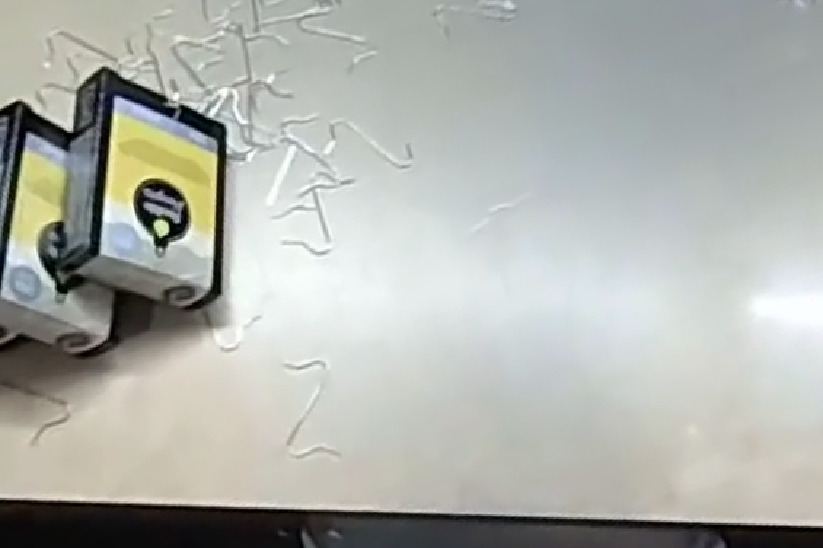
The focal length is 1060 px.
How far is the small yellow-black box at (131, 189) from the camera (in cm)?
38.1
